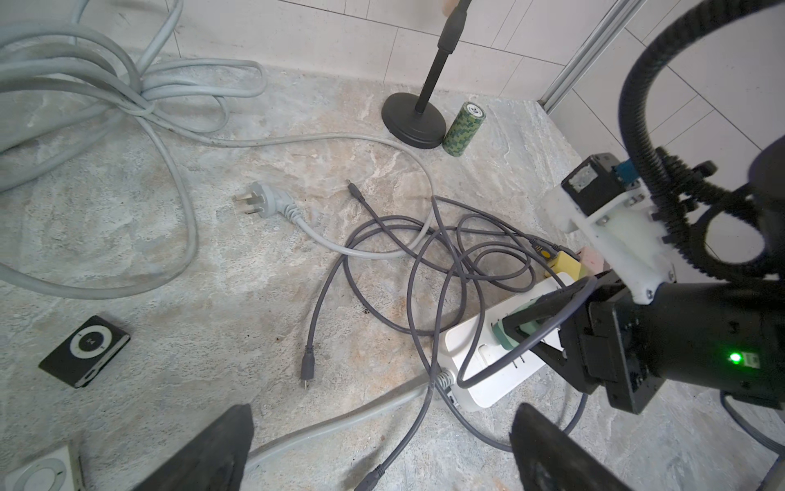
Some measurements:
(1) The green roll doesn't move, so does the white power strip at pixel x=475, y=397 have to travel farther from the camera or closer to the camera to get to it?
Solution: farther
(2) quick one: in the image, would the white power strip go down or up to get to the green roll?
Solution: up
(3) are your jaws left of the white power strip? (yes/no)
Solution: yes
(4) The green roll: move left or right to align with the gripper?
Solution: left
